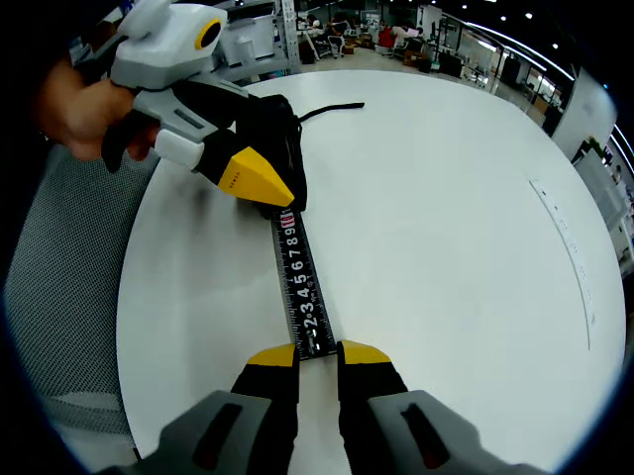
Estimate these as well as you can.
<question>Estimate the camera's range to the tape measure at 309,326. Report lengths in millimetres. Just the number.</question>
<answer>117</answer>
<question>Measured side to side, is the tape measure at 309,326 larger than 10 millimeters?</question>
<answer>Yes.</answer>
